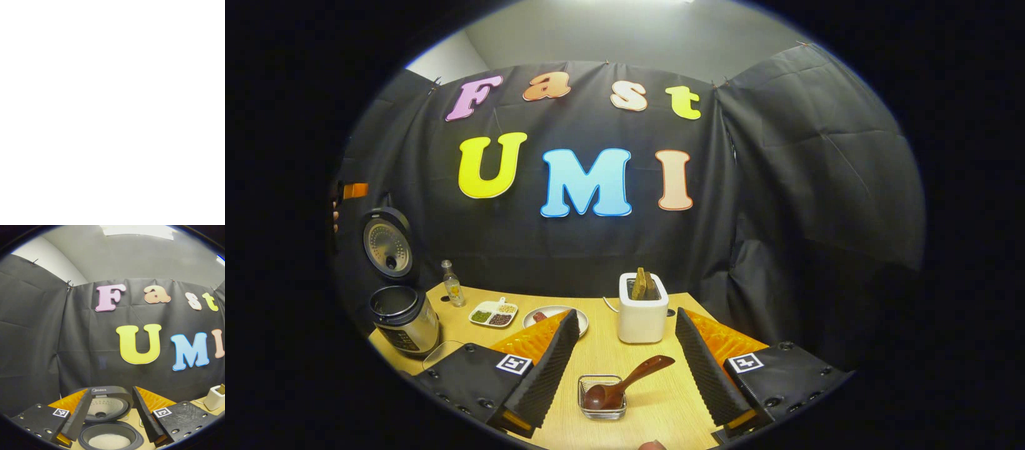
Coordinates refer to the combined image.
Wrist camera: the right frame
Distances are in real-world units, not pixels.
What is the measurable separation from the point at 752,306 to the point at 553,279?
2.807 ft

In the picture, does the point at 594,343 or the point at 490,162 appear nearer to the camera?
the point at 594,343

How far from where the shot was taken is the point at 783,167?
1.945 feet

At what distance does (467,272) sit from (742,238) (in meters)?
1.27

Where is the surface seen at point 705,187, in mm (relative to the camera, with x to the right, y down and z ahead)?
(352, -219, 847)

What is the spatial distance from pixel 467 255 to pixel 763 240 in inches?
51.18

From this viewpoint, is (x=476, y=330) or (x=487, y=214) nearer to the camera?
(x=476, y=330)

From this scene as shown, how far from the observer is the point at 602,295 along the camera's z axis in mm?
811

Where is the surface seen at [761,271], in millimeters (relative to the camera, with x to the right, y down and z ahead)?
(583, 213, 710)

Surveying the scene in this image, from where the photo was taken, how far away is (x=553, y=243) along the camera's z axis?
2.480 feet

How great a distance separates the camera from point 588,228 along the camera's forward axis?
0.78 metres

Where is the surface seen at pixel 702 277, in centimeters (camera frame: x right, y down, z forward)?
(34.9, 25.9, 85.6)

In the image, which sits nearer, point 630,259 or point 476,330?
point 476,330

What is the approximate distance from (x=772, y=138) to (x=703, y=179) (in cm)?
41.0

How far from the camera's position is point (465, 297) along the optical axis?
22.21 inches

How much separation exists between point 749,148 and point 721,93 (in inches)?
20.47

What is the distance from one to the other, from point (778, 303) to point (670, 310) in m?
0.48

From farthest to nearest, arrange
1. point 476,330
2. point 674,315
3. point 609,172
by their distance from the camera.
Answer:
point 609,172 → point 674,315 → point 476,330

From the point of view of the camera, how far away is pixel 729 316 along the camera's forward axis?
770 millimetres

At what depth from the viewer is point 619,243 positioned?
2.633 feet

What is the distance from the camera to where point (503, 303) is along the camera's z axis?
0.57 meters

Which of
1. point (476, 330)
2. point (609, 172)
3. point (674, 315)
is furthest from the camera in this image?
point (609, 172)

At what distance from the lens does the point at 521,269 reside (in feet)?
2.42
